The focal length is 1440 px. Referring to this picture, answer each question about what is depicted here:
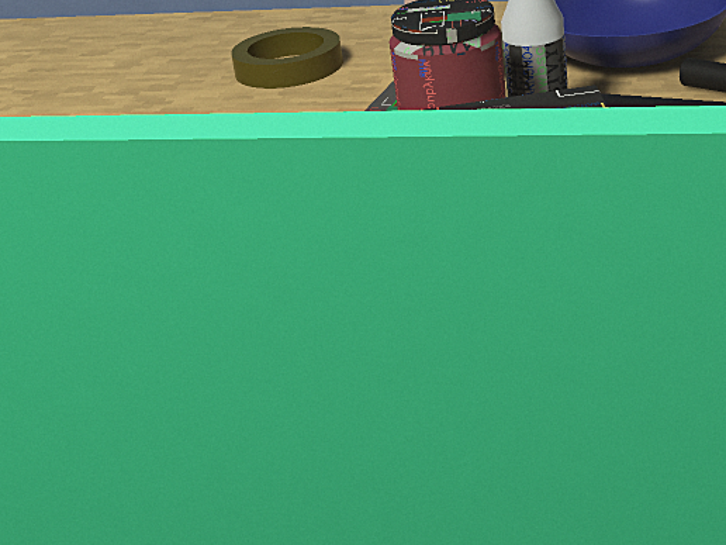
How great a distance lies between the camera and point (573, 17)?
139.1 cm

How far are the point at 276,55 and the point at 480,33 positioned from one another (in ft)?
1.438

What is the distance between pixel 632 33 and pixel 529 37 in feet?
0.879

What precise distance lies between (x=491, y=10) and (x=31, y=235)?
25.83 inches

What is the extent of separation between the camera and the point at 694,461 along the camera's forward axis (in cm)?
44.4

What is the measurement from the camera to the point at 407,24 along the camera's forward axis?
1058 mm

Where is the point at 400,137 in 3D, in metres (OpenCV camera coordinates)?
(0.011, -0.039, 0.418)

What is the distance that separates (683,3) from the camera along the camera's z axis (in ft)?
4.513

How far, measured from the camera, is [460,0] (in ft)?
3.586

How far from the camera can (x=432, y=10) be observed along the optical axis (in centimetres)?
108.0

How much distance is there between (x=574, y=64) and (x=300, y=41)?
287 mm

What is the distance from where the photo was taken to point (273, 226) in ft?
1.456

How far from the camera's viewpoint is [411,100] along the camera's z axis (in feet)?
3.544

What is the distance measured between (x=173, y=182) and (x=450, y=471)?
0.130m

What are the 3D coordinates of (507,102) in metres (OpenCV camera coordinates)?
(0.083, -0.099, 0.831)

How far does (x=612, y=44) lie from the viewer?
1.253 meters

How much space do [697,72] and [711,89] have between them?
0.019 meters

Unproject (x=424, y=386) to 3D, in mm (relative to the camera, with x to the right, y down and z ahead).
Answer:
(19, 36, 458)
